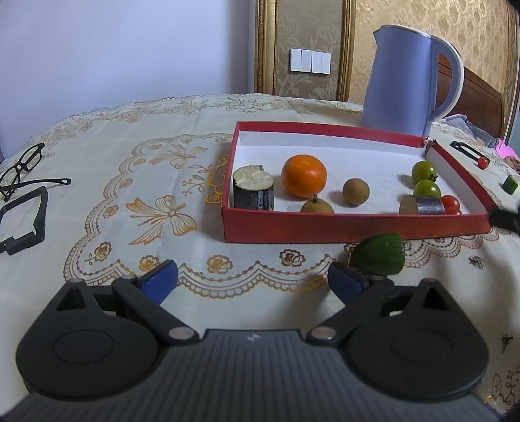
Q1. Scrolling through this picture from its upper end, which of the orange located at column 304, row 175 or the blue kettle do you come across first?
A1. the blue kettle

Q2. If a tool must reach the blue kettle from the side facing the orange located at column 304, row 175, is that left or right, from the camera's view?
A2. left

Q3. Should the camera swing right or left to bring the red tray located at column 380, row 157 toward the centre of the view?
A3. right

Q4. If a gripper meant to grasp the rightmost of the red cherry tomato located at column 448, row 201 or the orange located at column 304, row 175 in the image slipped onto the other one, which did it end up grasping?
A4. the orange

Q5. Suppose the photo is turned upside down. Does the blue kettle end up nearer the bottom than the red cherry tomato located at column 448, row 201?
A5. yes

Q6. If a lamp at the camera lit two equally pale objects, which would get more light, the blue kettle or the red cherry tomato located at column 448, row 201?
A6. the red cherry tomato

